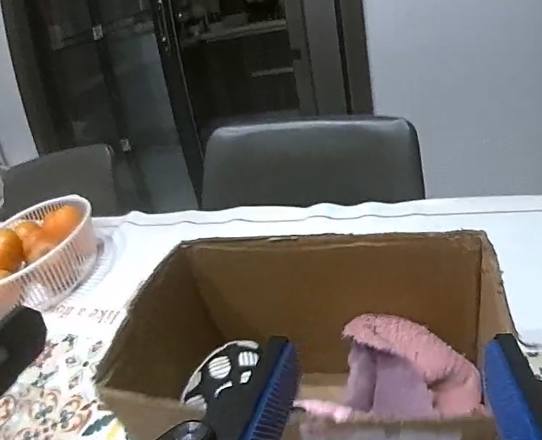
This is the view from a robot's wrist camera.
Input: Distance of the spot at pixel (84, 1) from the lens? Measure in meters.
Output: Roughly 1.604m from the viewpoint.
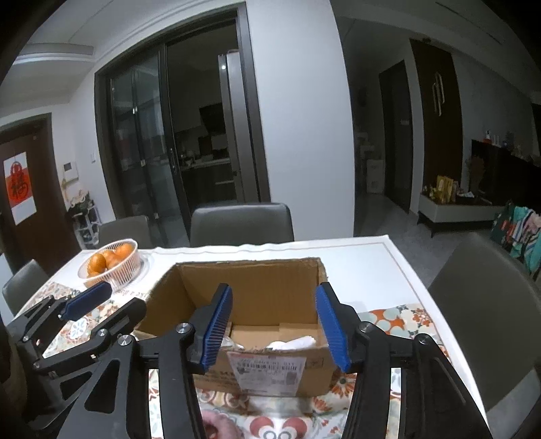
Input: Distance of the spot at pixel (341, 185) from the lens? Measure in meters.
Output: Roughly 1.322m from the viewpoint.
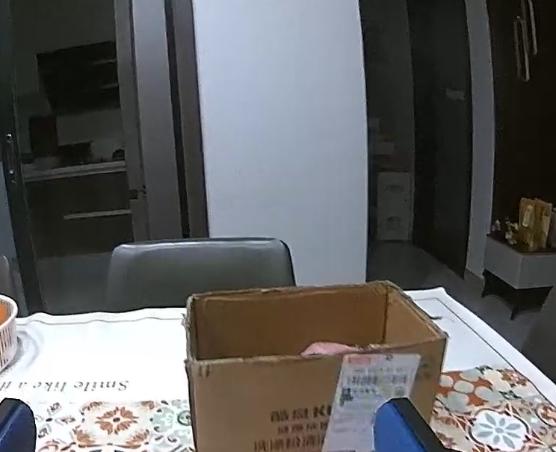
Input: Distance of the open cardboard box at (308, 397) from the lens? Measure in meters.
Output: Roughly 0.372m from the viewpoint.
